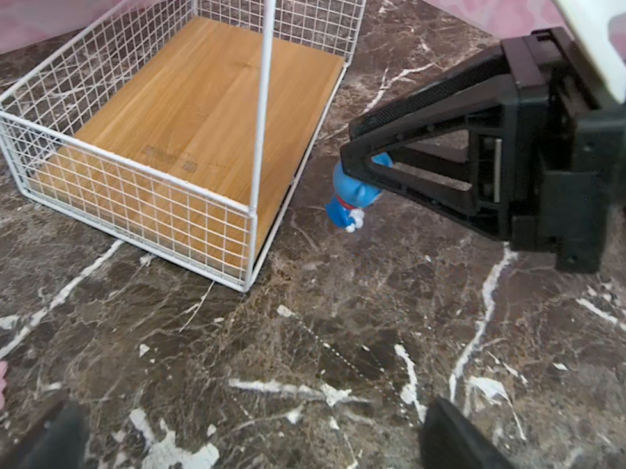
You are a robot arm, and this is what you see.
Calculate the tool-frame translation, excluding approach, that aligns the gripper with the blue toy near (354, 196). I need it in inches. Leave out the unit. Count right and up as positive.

[2.2, -1.0]

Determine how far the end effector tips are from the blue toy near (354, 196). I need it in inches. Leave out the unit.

6.1

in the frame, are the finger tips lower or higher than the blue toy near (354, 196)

lower

